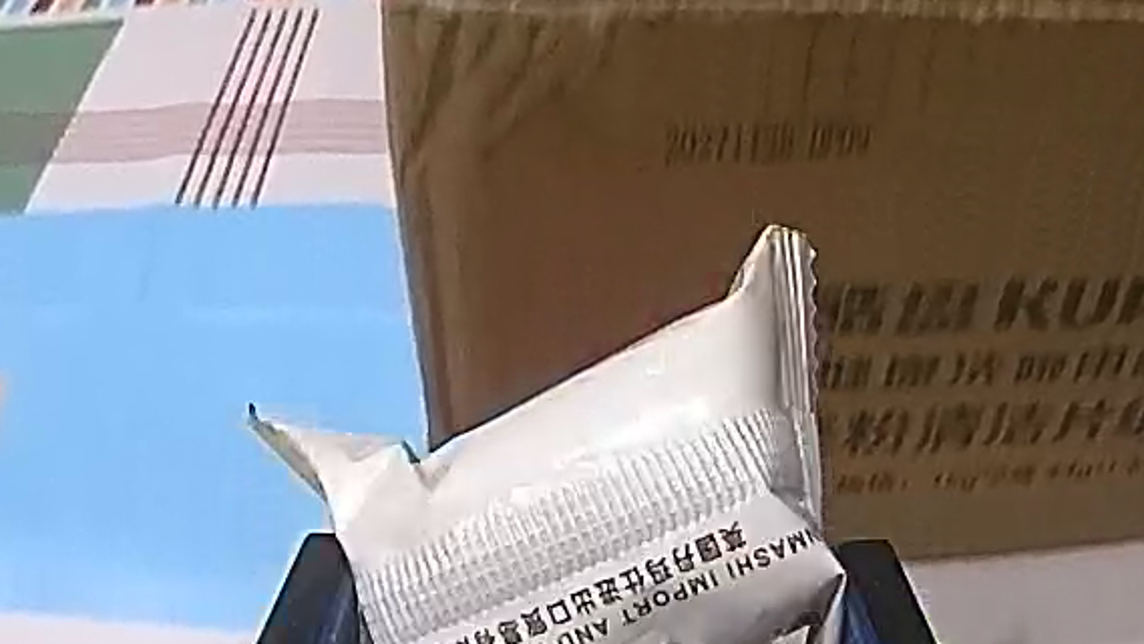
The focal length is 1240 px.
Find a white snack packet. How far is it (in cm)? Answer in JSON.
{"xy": [592, 554], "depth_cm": 10.3}
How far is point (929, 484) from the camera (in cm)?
25.2
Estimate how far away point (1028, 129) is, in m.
0.189
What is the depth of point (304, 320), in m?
0.340
